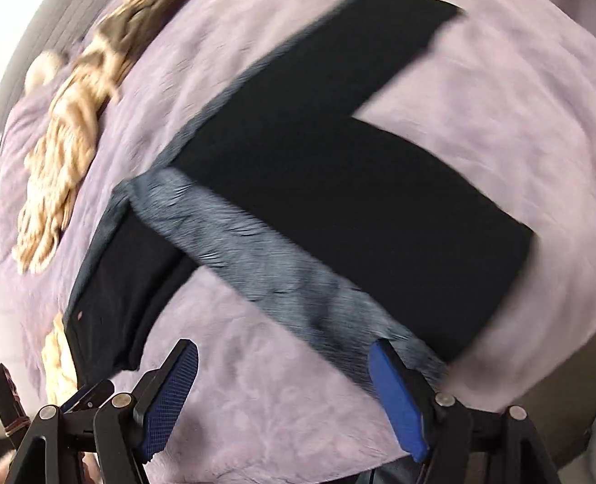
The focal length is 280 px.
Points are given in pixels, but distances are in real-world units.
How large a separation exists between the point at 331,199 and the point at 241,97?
0.494ft

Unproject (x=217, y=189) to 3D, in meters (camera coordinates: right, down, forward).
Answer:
(-0.065, -0.044, 0.217)

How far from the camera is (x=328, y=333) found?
0.165 metres

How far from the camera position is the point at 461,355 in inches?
5.19

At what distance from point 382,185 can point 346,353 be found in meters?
0.105

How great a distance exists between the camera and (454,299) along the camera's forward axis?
13.5 cm

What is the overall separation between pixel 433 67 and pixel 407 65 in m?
0.022

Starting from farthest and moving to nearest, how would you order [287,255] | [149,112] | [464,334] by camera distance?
[149,112], [287,255], [464,334]

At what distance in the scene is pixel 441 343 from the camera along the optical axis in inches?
5.30

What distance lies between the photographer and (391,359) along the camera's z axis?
0.092 meters

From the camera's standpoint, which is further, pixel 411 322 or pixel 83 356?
pixel 83 356

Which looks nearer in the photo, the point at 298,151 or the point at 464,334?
the point at 464,334

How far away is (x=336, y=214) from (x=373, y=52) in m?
0.151

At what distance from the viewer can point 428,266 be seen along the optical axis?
0.475 feet

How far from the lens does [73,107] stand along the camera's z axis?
427mm

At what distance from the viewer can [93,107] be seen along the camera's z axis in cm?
46.0

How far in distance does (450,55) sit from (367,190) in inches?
5.46

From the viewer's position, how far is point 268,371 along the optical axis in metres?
0.186

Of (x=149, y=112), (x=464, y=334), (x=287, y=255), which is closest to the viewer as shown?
(x=464, y=334)

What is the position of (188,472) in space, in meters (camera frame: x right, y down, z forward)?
(-0.116, 0.248, 0.208)

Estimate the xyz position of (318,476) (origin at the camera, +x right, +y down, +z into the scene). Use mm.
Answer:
(18, 168, 149)

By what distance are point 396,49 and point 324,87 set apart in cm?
7.3
